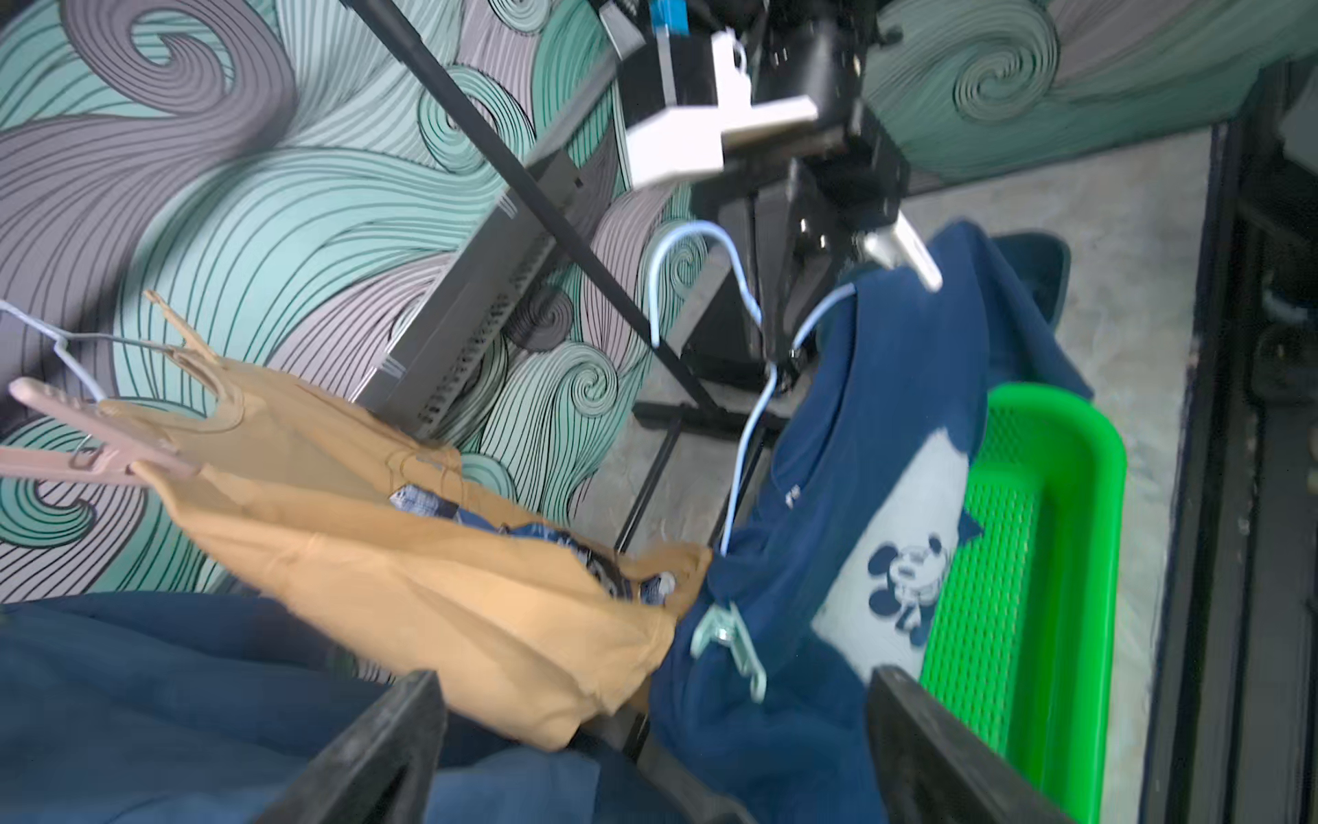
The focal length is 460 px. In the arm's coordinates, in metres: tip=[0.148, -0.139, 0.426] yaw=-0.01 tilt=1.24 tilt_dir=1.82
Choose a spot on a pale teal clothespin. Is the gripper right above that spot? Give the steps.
Pale teal clothespin: at (743, 654)
Spot straight below the gripper: (976, 785)
Offset right in the image: about -0.062 m
Offset up in the image: about 0.048 m
Image right, in the arm's axes = (cos(yaw), sin(yaw)) = (cos(-0.01), sin(-0.01)) = (1.000, -0.010)
Image up, in the arm's axes = (-sin(yaw), cos(yaw)) = (0.010, 1.000)
Move = offset right * image right + offset up * image up = -0.062 * (1.000, -0.010) + 0.048 * (0.010, 1.000) = (-0.062, 0.049) m
Goal = tip + move = (0.148, -0.139) + (-0.062, 0.049) = (0.086, -0.090) m
Distance to move = sqrt((-0.062)^2 + 0.049^2) = 0.079 m
Lined up (within 0.02 m)? 0.079 >= 0.02, so no
